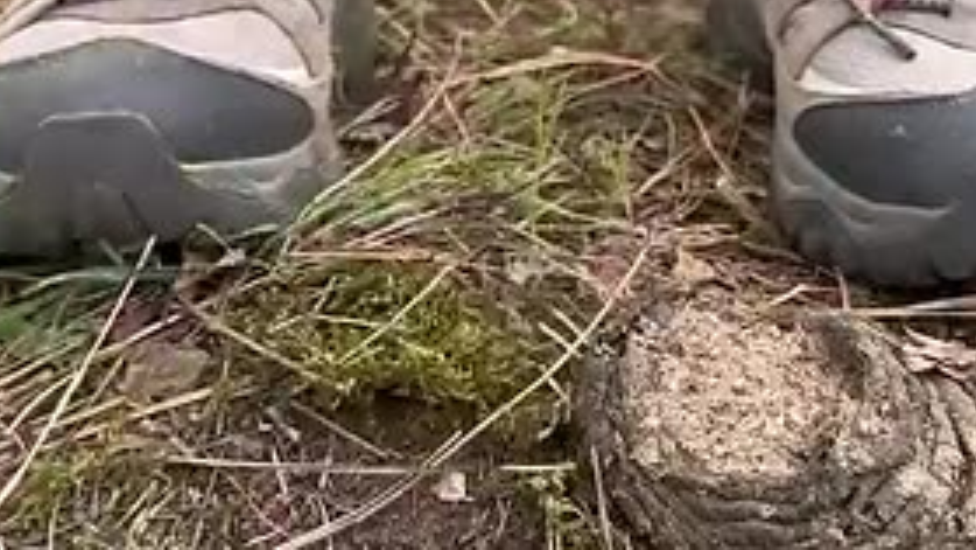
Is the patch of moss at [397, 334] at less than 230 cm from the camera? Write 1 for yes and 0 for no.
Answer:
1
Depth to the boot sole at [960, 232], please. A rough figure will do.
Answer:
100 cm
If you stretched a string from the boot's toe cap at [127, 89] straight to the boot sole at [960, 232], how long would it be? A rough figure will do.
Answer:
23 cm
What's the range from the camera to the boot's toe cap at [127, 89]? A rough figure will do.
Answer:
101 cm
